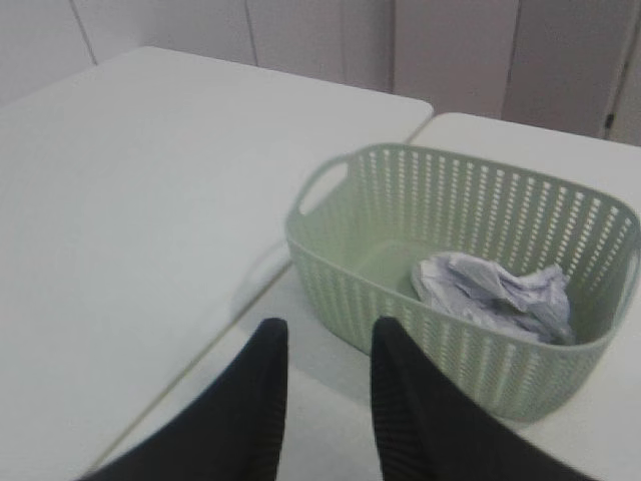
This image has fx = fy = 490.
The spot at (291,279) or the sage green perforated plastic basket @ (451,343): which one is farther away from the camera? The spot at (291,279)
How far does the camera sit from the spot at (171,302) (centimetres)? 41.9 centimeters
Can you tell how far the spot at (452,229) is from the camera (centimetres)? 42.3 centimeters
